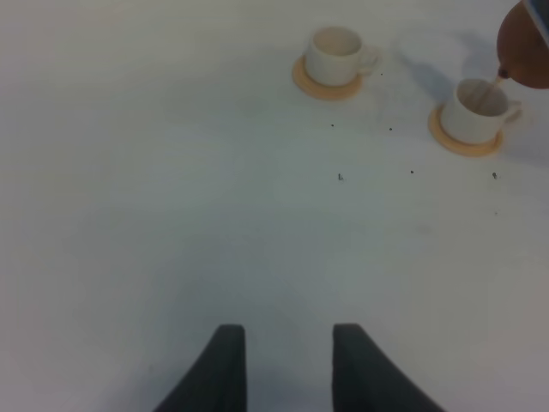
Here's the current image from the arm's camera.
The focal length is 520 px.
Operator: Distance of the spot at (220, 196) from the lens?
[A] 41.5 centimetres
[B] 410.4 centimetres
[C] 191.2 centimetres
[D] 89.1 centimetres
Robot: [A]
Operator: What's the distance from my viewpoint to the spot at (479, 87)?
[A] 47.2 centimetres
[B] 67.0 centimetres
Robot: [A]
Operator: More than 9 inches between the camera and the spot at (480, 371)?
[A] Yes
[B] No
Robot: [A]
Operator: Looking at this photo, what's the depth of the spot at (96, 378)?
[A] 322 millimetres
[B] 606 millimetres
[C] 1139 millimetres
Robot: [A]
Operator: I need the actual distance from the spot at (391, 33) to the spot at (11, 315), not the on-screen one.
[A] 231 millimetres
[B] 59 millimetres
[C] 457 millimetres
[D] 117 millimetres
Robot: [C]
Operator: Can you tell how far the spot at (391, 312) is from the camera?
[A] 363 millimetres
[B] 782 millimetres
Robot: [A]
